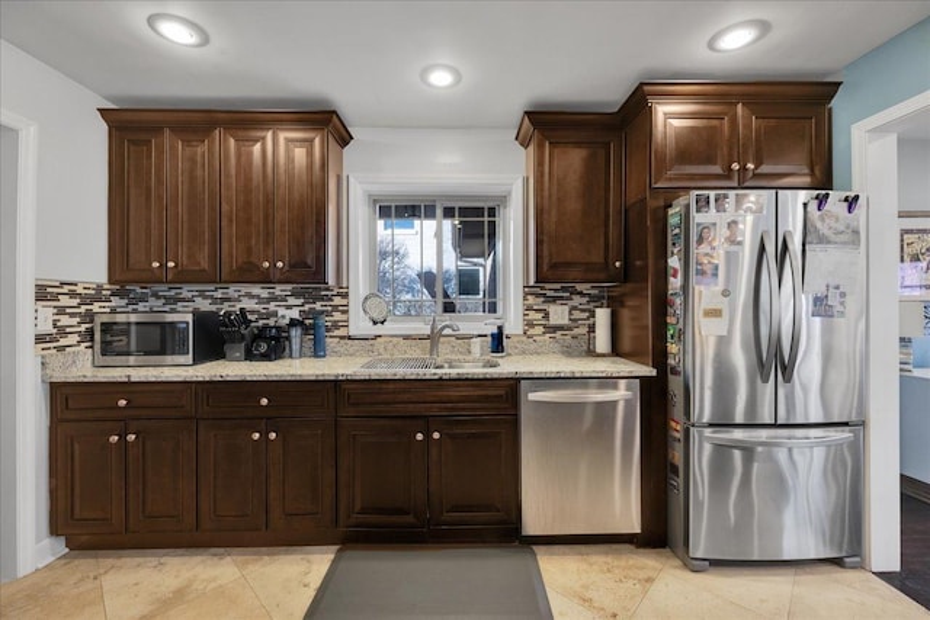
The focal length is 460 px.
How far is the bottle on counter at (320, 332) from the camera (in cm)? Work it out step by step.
Edges: (320, 311), (320, 358)
True span ≈ 29.7 cm
Span in pixels = 358 - 311 = 47 px
Distance = focal length * true span / span in pixels = 460 * 29.7 / 47 = 290.7 cm
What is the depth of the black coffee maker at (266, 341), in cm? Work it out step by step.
Edges: (247, 346), (286, 345)
True span ≈ 23.0 cm
Span in pixels = sqrt((286 - 247)^2 + (346 - 345)^2) = 39 px
Distance = focal length * true span / span in pixels = 460 * 23.0 / 39 = 271.3 cm
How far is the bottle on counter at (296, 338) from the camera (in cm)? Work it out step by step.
Edges: (296, 317), (293, 358)
True span ≈ 25.6 cm
Span in pixels = sqrt((296 - 293)^2 + (358 - 317)^2) = 41 px
Distance = focal length * true span / span in pixels = 460 * 25.6 / 41 = 287.2 cm
